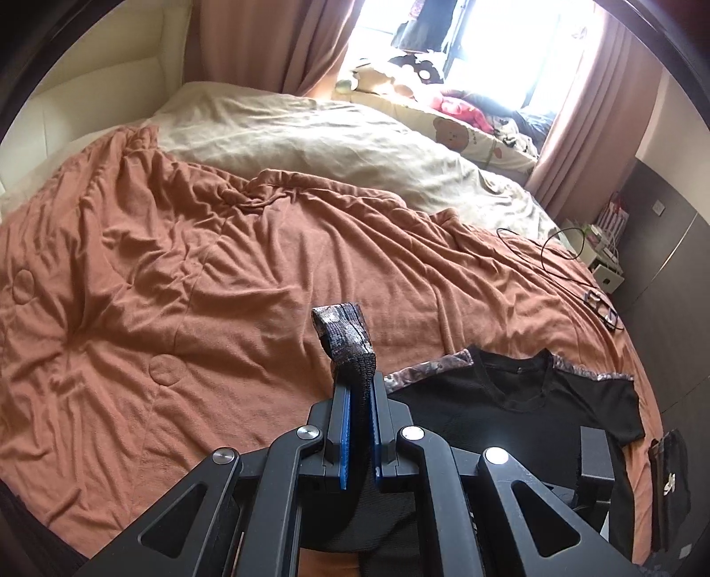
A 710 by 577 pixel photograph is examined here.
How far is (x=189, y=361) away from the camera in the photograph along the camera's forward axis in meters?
0.29

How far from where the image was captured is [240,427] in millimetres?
263

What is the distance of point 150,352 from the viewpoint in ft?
0.92

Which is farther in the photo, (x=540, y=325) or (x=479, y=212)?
(x=479, y=212)

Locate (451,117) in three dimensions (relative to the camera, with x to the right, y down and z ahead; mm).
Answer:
(466, -938, 1046)

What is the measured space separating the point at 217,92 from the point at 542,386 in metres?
1.15

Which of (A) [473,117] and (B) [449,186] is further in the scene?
(A) [473,117]

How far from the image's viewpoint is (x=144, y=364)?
10.59 inches

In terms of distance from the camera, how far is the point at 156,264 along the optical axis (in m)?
0.32

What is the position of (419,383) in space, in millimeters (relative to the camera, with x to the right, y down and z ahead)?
(83, 100, 343)

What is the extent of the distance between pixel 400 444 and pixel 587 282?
0.90 metres

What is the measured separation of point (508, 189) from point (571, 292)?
551 mm

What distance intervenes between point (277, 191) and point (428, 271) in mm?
336

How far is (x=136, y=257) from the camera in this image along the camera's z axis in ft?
1.05

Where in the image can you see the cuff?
[344,326]

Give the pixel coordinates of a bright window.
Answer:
(488, 40)

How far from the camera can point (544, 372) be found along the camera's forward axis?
15.85 inches

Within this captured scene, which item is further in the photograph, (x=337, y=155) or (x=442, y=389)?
(x=337, y=155)

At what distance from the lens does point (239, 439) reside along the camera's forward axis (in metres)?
0.25

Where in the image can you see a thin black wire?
[542, 261]
